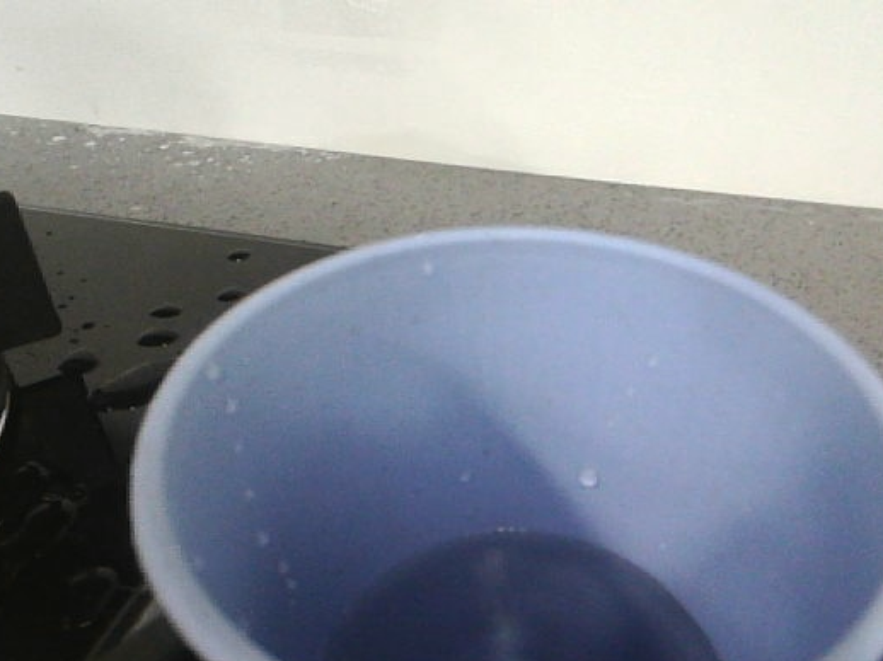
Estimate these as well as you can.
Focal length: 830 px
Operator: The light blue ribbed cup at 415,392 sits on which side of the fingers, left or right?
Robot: Left
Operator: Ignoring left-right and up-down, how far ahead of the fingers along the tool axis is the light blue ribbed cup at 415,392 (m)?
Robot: 0.013 meters
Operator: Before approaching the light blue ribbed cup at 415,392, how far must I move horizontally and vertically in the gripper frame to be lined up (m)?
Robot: 0.017 meters to the left, then 0.029 meters up
